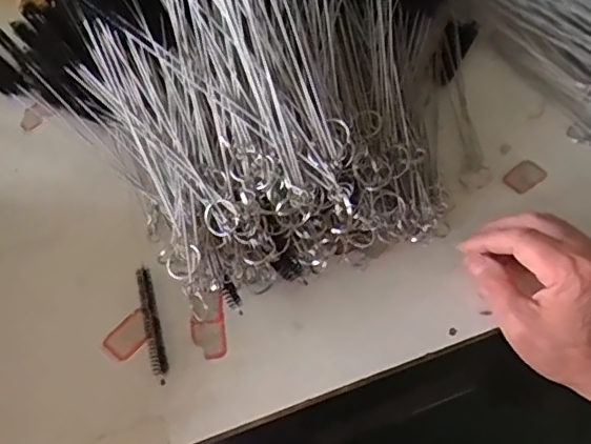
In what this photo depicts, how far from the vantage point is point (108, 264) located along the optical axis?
430mm

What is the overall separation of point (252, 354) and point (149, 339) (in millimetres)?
70

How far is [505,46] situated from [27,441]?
0.494 m

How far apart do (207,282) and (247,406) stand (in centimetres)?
8.8

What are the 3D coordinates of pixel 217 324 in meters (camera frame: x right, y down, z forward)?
(-0.055, 0.072, 0.413)

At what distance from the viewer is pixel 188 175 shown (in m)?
0.421

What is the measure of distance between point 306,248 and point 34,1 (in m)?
0.384

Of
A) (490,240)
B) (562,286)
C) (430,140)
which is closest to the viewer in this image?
(562,286)

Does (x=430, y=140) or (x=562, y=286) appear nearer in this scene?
(x=562, y=286)

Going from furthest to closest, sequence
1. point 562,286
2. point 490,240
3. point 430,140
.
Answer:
point 430,140 → point 490,240 → point 562,286

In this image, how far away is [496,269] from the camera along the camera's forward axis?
0.407 metres

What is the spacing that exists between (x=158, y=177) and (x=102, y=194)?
5.9 cm

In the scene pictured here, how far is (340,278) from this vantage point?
0.428 meters

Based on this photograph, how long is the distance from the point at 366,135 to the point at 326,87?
0.046m

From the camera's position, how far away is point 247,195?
403 millimetres

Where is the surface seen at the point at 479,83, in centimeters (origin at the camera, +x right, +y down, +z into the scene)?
(16.3, -12.3, 52.3)

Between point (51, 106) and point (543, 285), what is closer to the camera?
point (543, 285)

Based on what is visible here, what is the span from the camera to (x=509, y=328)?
1.285 ft

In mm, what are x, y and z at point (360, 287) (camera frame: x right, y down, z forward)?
(47, 48, 427)

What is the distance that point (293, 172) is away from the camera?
40.7 centimetres

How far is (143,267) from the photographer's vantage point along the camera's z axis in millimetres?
424

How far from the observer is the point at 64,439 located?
379 mm
